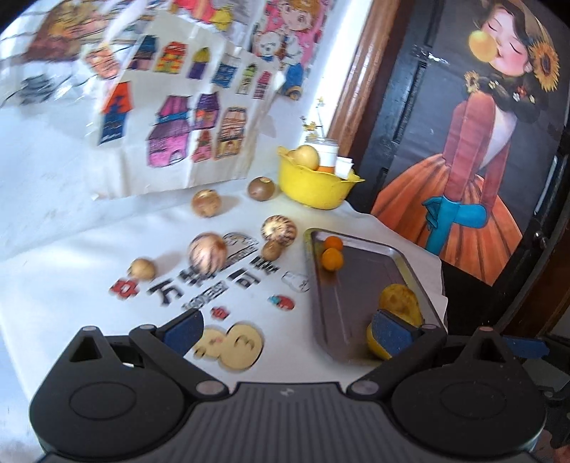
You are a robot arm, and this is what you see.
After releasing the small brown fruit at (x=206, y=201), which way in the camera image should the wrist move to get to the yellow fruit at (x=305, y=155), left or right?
right
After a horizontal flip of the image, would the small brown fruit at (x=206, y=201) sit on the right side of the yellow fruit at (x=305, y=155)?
yes
